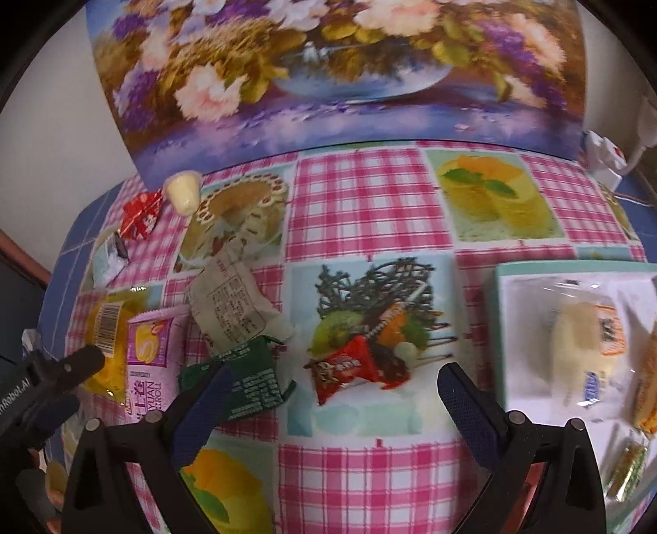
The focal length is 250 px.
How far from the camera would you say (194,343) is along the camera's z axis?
171 millimetres

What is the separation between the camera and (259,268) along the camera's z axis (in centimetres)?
18.6

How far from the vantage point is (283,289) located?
0.175 m

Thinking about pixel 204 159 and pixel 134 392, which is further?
pixel 204 159

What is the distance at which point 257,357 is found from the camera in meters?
0.130

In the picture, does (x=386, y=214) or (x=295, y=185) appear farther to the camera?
(x=295, y=185)

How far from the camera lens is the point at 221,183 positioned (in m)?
0.245

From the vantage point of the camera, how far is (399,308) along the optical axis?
15.5 cm

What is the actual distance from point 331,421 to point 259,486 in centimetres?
6.8

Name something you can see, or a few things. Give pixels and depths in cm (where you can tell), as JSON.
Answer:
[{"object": "wrapped pale bun", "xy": [583, 341]}, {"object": "dark green packet", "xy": [251, 378], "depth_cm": 12.6}, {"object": "small red candy bar", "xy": [349, 370], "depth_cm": 13.0}, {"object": "flower painting", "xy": [329, 70]}, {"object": "white tray", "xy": [499, 296], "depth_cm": 11.4}]

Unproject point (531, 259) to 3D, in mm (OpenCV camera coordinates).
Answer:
(151, -22, 148)

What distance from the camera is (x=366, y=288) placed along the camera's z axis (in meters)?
0.164

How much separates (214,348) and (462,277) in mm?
173

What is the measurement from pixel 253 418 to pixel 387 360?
93 millimetres

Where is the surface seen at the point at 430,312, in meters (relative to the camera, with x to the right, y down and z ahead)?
(0.061, 0.015, 0.150)

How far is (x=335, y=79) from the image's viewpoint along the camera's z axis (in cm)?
17.5

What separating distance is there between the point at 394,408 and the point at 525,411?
0.284ft

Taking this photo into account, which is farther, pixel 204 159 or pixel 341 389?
pixel 204 159
